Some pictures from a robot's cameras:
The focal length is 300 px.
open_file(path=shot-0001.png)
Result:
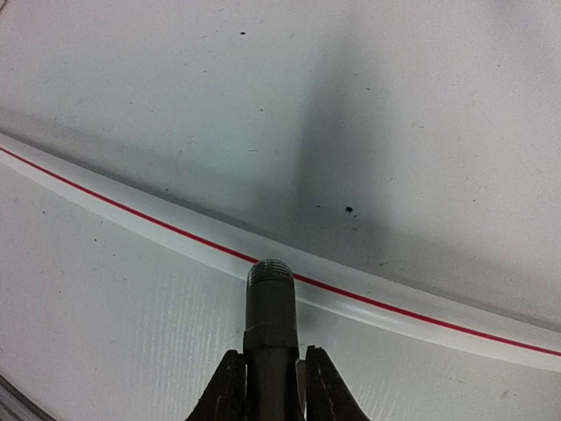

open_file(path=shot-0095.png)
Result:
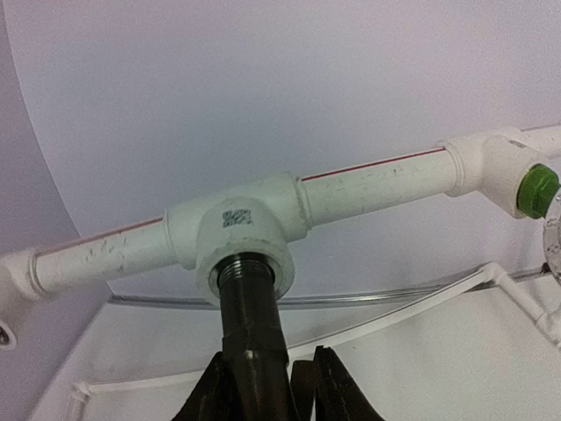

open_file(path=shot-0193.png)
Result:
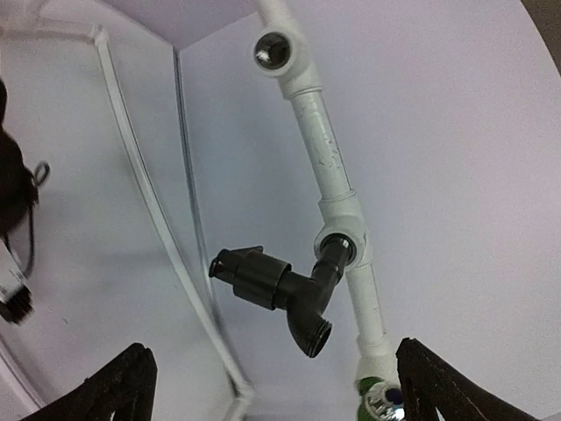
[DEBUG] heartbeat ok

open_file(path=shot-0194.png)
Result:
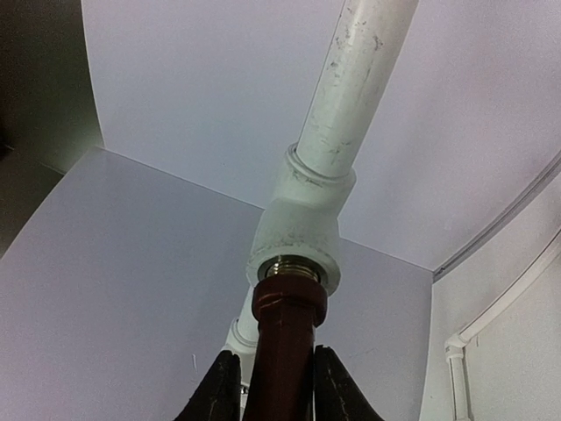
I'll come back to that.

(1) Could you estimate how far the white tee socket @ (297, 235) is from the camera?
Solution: 10.8 cm
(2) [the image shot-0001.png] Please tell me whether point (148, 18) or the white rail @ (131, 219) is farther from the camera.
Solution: Point (148, 18)
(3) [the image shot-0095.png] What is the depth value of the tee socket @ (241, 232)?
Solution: 11.0 cm
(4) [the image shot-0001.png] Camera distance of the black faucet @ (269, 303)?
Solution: 11.0 cm
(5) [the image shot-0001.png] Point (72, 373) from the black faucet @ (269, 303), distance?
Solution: 19.8 cm
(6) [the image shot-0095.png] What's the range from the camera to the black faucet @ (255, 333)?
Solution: 8.3 cm
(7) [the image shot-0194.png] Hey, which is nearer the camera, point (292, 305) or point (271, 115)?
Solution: Point (292, 305)
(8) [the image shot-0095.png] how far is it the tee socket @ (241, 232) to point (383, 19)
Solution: 41.6 cm
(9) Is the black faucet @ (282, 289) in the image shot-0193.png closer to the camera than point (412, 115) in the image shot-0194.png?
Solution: Yep
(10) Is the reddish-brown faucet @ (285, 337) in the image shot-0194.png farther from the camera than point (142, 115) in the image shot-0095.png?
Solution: Nope
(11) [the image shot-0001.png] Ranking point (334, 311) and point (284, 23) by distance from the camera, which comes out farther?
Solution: Point (284, 23)
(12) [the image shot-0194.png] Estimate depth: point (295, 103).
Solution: 48.7 cm
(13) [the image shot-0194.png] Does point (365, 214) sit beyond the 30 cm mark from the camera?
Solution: Yep
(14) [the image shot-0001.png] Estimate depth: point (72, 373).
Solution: 17.9 cm
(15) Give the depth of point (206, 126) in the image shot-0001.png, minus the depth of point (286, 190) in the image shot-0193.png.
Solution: -46.9 cm
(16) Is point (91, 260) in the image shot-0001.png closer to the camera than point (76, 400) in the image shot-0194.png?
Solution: Yep
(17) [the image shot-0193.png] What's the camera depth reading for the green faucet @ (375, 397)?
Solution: 22.5 cm
